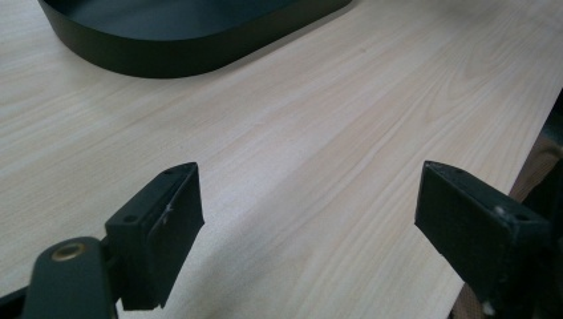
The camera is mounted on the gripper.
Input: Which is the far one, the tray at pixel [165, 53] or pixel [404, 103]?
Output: Pixel [404, 103].
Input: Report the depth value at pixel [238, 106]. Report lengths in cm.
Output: 18.7cm.
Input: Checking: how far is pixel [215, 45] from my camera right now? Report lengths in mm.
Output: 185mm.
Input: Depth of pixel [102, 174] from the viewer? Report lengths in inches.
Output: 5.8in.
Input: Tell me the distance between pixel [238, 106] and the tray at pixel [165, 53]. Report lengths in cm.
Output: 5.3cm.
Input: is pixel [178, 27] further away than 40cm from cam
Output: No.
